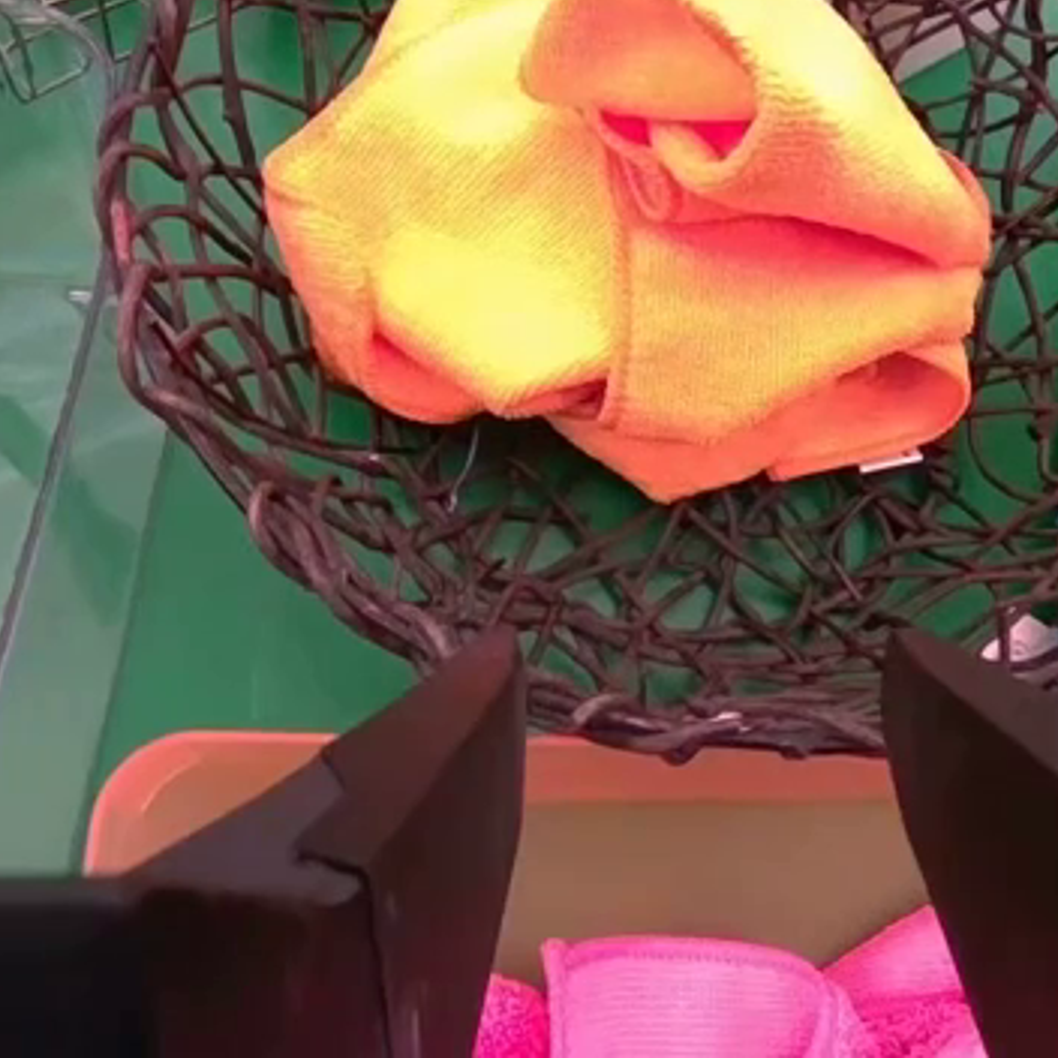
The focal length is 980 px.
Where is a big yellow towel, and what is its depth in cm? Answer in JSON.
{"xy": [632, 220], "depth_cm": 25.4}
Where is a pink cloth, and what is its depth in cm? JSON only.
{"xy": [653, 996], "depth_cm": 24.7}
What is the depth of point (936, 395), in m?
0.31
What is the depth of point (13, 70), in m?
0.36
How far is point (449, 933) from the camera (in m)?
0.07
